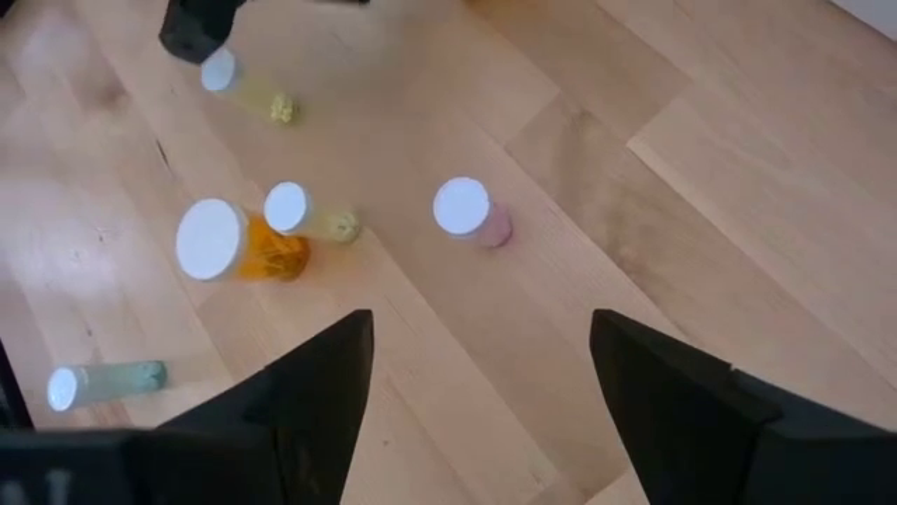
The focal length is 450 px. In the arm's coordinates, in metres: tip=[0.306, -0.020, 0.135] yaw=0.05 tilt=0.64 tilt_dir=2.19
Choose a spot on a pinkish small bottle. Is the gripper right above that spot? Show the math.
Pinkish small bottle: pixel (471, 218)
Going straight down, the gripper lands at: (564, 327)
Error right in the image ≈ -0.031 m
Error up in the image ≈ 0.048 m
Image right, in the arm's axes = (cos(yaw), sin(yaw)) = (cos(0.05), sin(0.05)) = (0.999, 0.050)
Image up, in the arm's axes = (-sin(yaw), cos(yaw)) = (-0.050, 0.999)
Move = error right · image right + error up · image up = -0.031 · (0.999, 0.050) + 0.048 · (-0.050, 0.999) = (-0.033, 0.046) m
Target = tip + move = (0.306, -0.020) + (-0.033, 0.046) = (0.273, 0.026) m
Distance to move = √((-0.033)² + 0.046²) = 0.057 m
Lined up (within 0.02 m)? 0.057 ≥ 0.02, so no
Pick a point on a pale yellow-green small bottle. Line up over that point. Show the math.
Pale yellow-green small bottle: pixel (234, 84)
Going straight down, the gripper lands at: (564, 327)
Error right in the image ≈ -0.176 m
Error up in the image ≈ 0.141 m
Image right, in the arm's axes = (cos(yaw), sin(yaw)) = (cos(0.05), sin(0.05)) = (0.999, 0.050)
Image up, in the arm's axes = (-sin(yaw), cos(yaw)) = (-0.050, 0.999)
Move = error right · image right + error up · image up = -0.176 · (0.999, 0.050) + 0.141 · (-0.050, 0.999) = (-0.183, 0.132) m
Target = tip + move = (0.306, -0.020) + (-0.183, 0.132) = (0.123, 0.112) m
Distance to move = √((-0.183)² + 0.132²) = 0.226 m
Lined up to begin with (within 0.02 m)? 0.226 ≥ 0.02, so no
